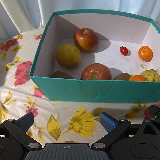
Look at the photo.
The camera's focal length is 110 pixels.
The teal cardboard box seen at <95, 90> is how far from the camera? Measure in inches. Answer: Approximately 7.1 inches
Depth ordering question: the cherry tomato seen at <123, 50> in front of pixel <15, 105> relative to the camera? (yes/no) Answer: No
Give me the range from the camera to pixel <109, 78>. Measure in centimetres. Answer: Approximately 22.2 centimetres
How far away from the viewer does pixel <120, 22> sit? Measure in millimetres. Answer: Approximately 270 millimetres
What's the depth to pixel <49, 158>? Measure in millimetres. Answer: Approximately 46 millimetres
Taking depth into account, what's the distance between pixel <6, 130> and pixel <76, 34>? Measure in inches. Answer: Approximately 10.7 inches
